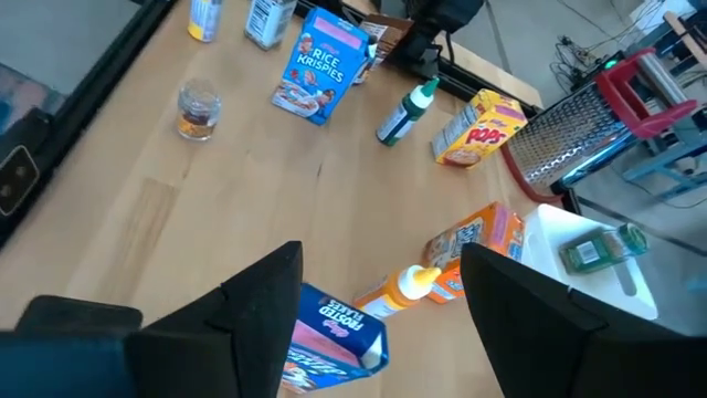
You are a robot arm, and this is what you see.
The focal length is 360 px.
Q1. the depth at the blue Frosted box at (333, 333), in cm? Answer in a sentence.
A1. From the viewpoint of this photo, the blue Frosted box at (333, 333) is 23 cm away.

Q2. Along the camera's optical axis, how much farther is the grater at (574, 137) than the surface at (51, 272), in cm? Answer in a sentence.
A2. The depth gap between the surface at (51, 272) and the farther grater at (574, 137) is 30 cm.

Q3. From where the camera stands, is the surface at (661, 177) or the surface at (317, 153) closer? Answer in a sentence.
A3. Between the surface at (661, 177) and the surface at (317, 153), the one that comes first in depth is the surface at (317, 153).

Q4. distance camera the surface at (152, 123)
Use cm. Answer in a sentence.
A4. The z-distance from the camera to the surface at (152, 123) is 37 cm.

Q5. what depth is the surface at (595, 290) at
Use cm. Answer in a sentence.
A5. The distance between the lens and the surface at (595, 290) is 56 cm.

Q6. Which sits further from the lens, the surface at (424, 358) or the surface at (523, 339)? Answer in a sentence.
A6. Between the surface at (523, 339) and the surface at (424, 358), the object deeper in the scene is the surface at (424, 358).

